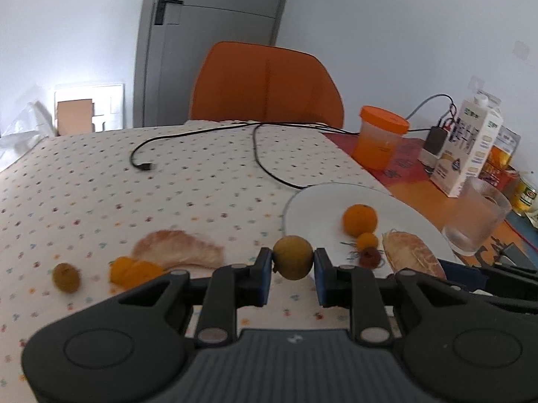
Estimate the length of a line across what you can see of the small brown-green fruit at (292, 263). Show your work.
Physical size ≈ 2.4 cm
Edges: (292, 235), (292, 279)
Size in pixels = 279 - 235 = 44 px
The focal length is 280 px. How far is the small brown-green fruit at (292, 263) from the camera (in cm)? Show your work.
Depth = focal length * physical size / size in pixels = 280 * 2.4 / 44 = 15.3 cm
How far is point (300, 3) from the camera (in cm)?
138.2
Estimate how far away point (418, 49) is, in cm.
84.4
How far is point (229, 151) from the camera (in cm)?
45.0
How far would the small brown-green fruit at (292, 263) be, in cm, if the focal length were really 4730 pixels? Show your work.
Depth = focal length * physical size / size in pixels = 4730 * 2.4 / 44 = 258.0 cm
